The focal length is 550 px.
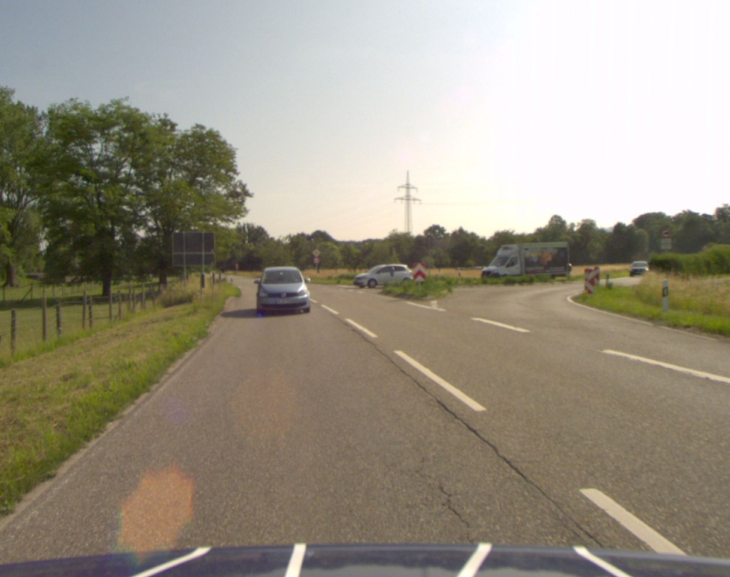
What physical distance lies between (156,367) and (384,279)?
2934cm

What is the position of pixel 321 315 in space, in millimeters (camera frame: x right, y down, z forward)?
(-1536, 875, 17519)

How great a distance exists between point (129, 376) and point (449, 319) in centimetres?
978

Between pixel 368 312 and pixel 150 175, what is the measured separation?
124 feet

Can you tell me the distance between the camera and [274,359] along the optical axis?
32.0ft

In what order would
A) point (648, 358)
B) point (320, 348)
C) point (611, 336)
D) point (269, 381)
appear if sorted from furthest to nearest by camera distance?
1. point (611, 336)
2. point (320, 348)
3. point (648, 358)
4. point (269, 381)

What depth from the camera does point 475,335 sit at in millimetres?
12258

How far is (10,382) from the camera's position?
920 centimetres

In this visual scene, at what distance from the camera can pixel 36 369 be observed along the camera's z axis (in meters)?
10.7

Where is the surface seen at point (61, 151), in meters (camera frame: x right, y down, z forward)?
(-29.06, -12.95, 48.23)

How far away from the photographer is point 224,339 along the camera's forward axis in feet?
41.5

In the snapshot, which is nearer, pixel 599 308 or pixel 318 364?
pixel 318 364

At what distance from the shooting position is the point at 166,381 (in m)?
8.03

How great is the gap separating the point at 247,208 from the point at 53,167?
68.8ft

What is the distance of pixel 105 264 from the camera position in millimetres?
48421

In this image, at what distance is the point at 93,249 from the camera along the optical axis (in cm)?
4817

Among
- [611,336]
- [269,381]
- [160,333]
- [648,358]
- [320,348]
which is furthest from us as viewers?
[160,333]

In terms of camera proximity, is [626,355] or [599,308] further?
[599,308]

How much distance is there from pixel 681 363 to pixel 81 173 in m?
43.4

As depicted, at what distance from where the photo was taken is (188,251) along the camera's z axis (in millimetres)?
30803

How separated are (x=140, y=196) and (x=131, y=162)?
3153 mm

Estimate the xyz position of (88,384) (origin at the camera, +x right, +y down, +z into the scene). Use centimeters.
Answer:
(-390, 134, 722)

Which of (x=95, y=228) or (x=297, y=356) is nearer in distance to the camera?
(x=297, y=356)
